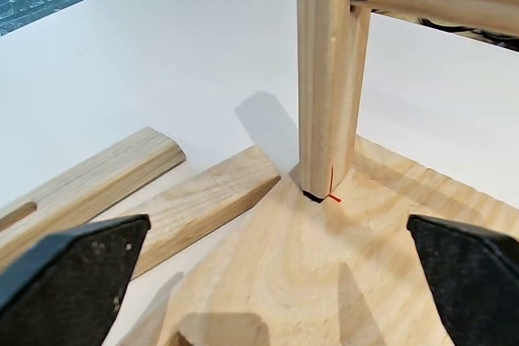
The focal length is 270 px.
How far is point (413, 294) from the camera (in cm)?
13.5
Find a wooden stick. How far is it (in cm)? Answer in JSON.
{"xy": [334, 29], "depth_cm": 11.2}
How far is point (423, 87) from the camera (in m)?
0.271
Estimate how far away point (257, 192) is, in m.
0.180
